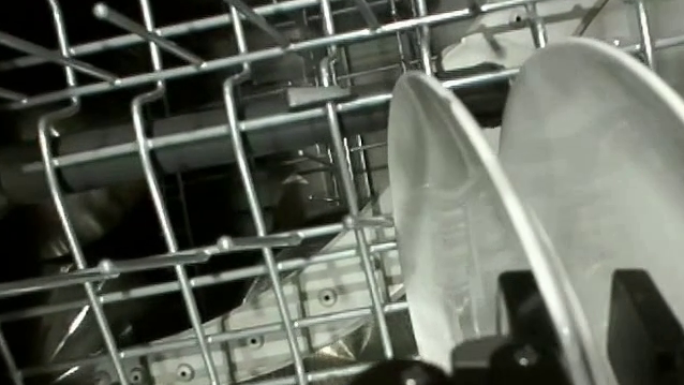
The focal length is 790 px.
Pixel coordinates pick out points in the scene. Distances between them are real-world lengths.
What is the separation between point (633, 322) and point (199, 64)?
0.858 ft

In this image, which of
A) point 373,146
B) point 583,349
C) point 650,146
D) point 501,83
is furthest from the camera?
point 373,146

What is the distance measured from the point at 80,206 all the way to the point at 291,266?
0.328 ft

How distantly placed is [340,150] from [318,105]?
20mm

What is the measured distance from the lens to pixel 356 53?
14.13 inches

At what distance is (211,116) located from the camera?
34.3cm

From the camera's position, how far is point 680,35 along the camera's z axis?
0.982ft

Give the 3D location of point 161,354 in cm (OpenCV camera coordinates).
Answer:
(-8.5, 7.8, 38.4)

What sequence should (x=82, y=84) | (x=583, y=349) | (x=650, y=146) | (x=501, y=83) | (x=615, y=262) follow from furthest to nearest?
1. (x=82, y=84)
2. (x=501, y=83)
3. (x=615, y=262)
4. (x=650, y=146)
5. (x=583, y=349)

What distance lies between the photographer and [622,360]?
0.151 metres

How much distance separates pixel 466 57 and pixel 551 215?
0.410 feet

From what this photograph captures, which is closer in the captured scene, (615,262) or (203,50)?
(615,262)

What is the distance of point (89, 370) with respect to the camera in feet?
1.239

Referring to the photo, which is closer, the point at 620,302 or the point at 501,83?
the point at 620,302

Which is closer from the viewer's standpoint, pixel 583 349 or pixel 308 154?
pixel 583 349

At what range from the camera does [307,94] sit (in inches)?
12.59

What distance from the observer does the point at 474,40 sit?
360 mm

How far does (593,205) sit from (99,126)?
22.8 cm

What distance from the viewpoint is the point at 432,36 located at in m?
0.359

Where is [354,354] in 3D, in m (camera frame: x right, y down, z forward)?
(0.006, 0.076, 0.367)

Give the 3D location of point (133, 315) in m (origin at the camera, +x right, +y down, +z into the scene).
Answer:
(-0.096, 0.058, 0.377)

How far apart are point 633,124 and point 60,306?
10.50 inches

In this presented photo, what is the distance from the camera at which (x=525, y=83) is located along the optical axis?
0.825ft
